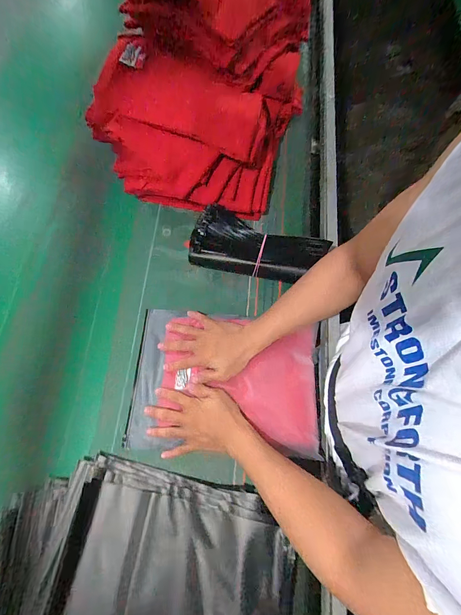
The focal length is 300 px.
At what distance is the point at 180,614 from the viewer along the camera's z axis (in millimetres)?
444

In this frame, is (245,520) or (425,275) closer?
(425,275)

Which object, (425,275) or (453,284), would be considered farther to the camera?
(425,275)

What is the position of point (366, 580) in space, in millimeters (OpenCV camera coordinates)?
(123, 248, 274)

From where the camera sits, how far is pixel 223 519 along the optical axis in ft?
1.549

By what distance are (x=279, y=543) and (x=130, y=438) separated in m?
0.291

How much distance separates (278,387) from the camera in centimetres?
52.6

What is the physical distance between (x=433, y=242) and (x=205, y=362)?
1.310 feet

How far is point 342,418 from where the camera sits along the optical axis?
0.425m

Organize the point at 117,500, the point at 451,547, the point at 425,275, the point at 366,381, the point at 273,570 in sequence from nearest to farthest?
the point at 451,547
the point at 425,275
the point at 366,381
the point at 273,570
the point at 117,500

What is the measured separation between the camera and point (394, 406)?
0.285m

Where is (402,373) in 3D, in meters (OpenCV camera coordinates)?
(0.169, 0.065, 0.297)

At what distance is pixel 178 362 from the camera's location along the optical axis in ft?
1.827

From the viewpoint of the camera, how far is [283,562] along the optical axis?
454mm

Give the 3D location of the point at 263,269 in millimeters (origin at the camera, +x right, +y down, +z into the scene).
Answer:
(65, -76, 602)

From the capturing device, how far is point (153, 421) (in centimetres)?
53.5

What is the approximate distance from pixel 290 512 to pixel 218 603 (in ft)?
0.672

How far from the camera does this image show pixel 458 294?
22.4 cm

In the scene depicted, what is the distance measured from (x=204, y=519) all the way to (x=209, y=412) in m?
0.162

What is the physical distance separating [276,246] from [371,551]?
1.513 feet

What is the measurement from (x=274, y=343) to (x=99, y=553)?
0.439 meters

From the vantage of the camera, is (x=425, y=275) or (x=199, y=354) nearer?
(x=425, y=275)

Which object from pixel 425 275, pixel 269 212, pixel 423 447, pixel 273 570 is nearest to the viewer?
pixel 423 447
